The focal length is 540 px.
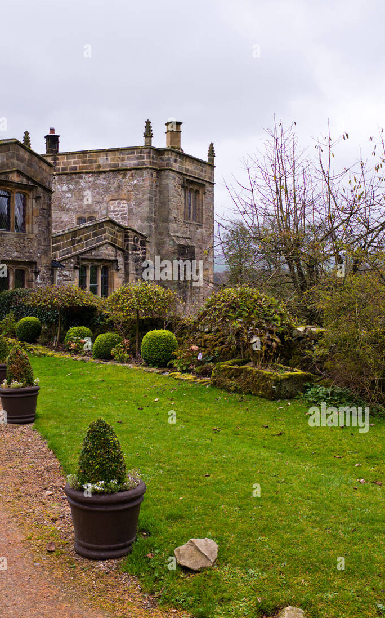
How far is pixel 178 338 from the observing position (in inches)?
591

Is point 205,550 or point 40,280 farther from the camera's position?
point 40,280

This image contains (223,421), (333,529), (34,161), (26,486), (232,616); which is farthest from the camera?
(34,161)

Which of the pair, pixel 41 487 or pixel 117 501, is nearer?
pixel 117 501

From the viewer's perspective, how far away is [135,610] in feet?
14.3

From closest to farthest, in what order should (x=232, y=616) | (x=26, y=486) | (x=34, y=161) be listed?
(x=232, y=616) < (x=26, y=486) < (x=34, y=161)

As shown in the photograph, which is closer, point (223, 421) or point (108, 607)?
point (108, 607)

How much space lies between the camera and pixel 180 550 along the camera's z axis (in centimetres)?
502

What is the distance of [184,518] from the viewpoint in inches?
229

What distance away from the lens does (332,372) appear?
35.3 feet

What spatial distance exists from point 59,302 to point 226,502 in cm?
1268

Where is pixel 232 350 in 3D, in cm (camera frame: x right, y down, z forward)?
(94, 97, 1280)

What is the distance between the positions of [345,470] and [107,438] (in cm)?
370

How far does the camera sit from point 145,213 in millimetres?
27831

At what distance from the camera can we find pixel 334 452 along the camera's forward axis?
8.07 metres

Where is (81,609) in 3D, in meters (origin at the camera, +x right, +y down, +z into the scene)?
(-0.88, 2.37, 4.32)

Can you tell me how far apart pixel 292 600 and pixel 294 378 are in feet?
21.9

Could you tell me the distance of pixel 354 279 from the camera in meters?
10.2

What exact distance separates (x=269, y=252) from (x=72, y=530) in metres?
9.49

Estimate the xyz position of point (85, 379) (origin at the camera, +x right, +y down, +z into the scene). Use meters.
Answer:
(-2.58, 1.71, 13.04)

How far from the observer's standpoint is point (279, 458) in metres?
7.73

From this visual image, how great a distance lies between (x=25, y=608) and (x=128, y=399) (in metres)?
6.96

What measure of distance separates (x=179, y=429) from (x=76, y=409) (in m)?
2.36
